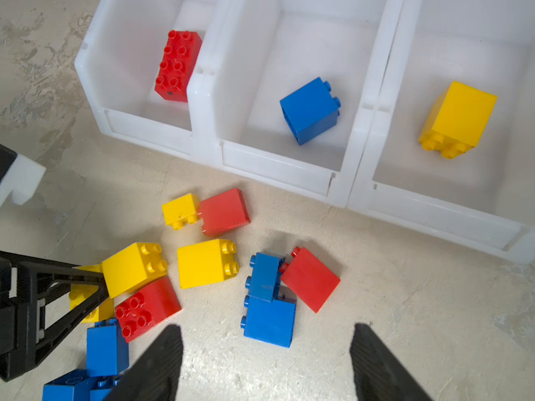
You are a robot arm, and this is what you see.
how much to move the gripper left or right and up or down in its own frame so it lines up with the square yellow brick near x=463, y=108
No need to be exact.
Go 0.15 m to the right and 0.04 m up.
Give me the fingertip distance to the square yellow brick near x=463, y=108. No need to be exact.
That's about 0.21 m.
